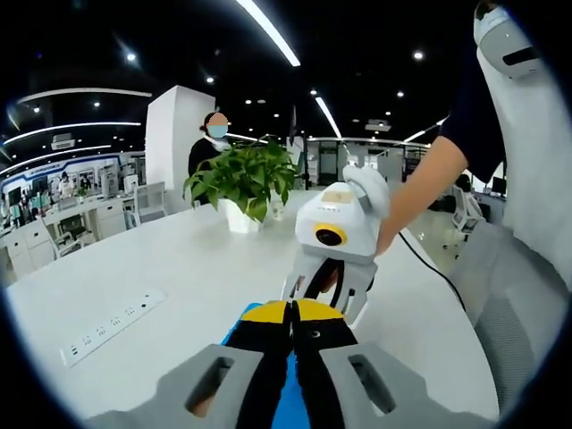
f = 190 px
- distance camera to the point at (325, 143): 210.8 inches.
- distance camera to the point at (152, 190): 76.2 inches.
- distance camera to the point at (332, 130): 212.6 inches.
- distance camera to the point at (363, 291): 6.0 inches.
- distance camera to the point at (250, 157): 23.6 inches.
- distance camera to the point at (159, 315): 9.2 inches.
